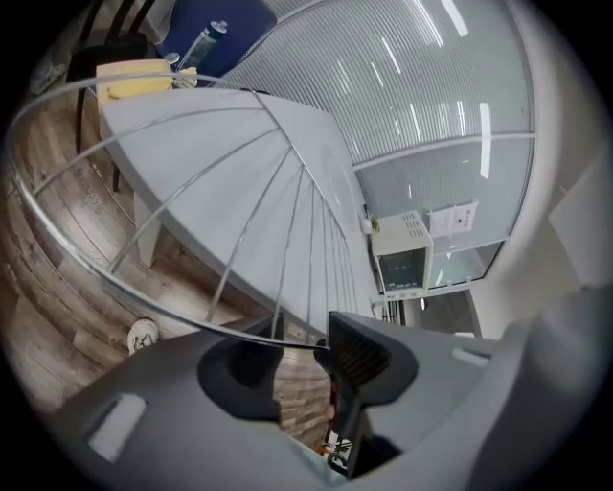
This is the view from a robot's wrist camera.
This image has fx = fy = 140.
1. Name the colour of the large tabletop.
White or light grey.
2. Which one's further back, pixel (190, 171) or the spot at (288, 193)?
the spot at (288, 193)
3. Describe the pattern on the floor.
The floor has a brown wood-plank pattern with visible grain.
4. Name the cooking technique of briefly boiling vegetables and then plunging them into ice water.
Blanching.
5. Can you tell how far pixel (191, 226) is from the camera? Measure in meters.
0.072 meters
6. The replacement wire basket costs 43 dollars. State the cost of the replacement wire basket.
The replacement wire basket costs 43 dollars.
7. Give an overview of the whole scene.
A fisheye view shows an indoor room with a long pale table, a ribbed glass partition and a microwave-like appliance. A curved metal wire frame spans the foreground near dark gripper fingers. Chairs and a bottle are visible at the upper left.
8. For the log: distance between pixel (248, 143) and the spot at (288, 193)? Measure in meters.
0.072 meters
